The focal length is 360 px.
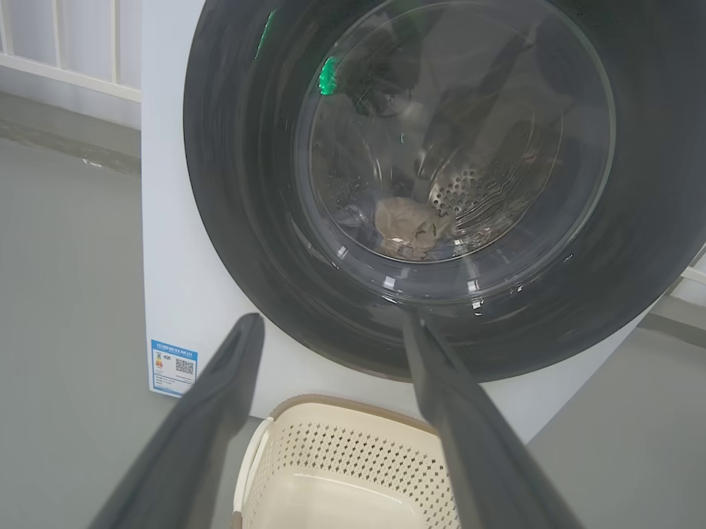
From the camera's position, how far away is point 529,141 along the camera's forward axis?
1.081ft

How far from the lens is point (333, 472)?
52.1 centimetres

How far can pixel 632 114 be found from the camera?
28.1 centimetres

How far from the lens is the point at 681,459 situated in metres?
0.73

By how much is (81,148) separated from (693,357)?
1.95 metres

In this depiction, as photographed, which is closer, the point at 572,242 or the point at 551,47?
the point at 551,47

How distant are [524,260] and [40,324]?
2.448ft

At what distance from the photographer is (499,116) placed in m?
0.32

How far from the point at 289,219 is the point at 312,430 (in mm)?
296

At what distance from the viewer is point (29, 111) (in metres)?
1.01

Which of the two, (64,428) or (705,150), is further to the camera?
(64,428)

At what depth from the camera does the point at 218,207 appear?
13.14 inches

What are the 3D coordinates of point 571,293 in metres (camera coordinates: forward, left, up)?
(0.357, -0.214, -0.029)

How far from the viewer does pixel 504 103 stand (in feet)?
1.03

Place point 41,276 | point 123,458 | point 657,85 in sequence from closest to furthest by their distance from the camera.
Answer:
point 657,85
point 123,458
point 41,276

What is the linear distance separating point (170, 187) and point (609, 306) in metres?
0.45

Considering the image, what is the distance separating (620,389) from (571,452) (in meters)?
0.31

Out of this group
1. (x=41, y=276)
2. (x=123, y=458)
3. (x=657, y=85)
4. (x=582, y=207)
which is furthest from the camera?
(x=41, y=276)

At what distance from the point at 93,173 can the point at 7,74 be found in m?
0.42

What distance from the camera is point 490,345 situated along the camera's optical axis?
0.39 metres

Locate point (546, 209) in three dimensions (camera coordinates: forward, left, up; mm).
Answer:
(357, -192, 54)

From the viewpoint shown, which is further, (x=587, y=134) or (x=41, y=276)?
(x=41, y=276)

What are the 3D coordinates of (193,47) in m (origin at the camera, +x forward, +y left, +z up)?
(0.266, 0.124, 0.169)
